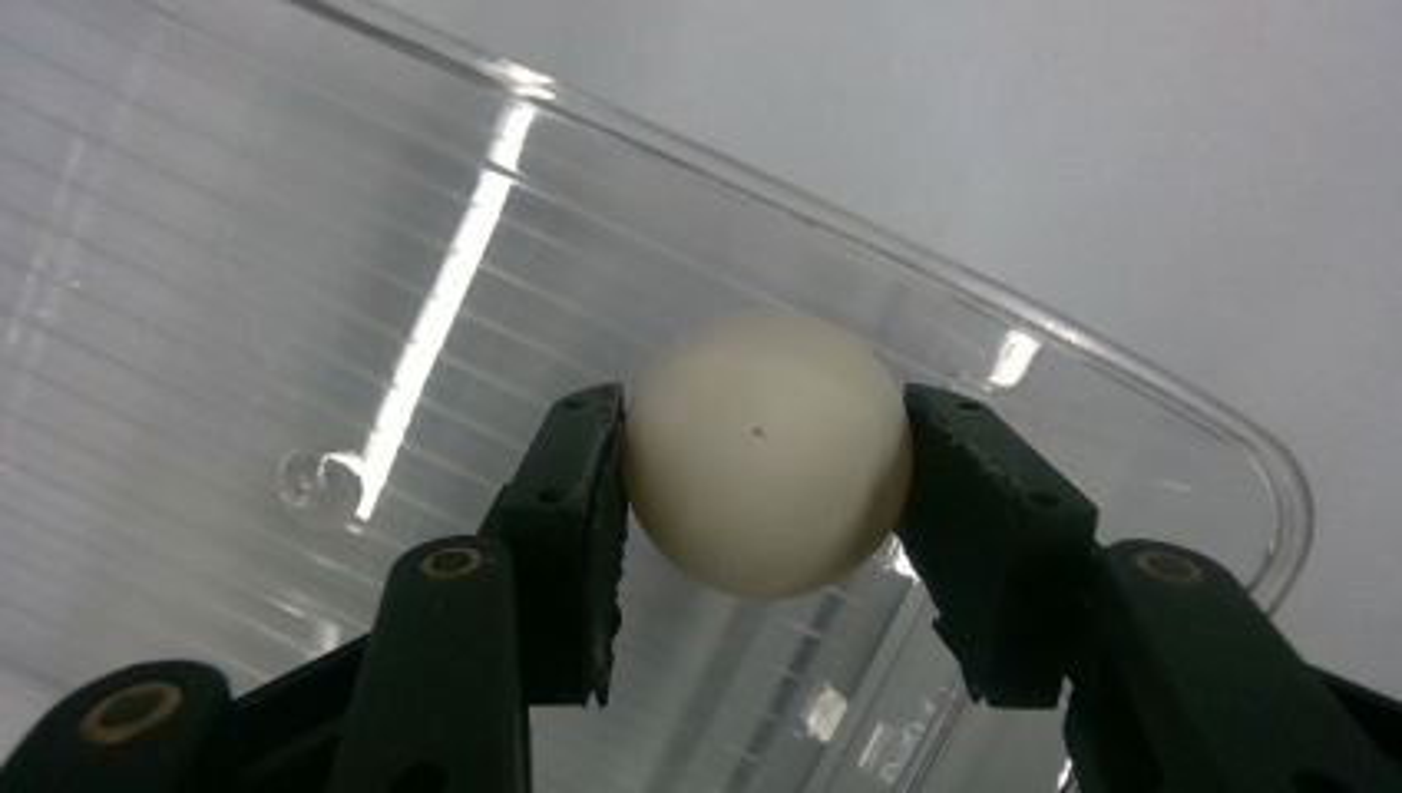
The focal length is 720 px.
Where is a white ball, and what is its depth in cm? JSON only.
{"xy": [768, 451], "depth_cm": 8.1}
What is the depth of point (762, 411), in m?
0.082
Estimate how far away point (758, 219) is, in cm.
14.2
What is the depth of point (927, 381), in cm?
14.4
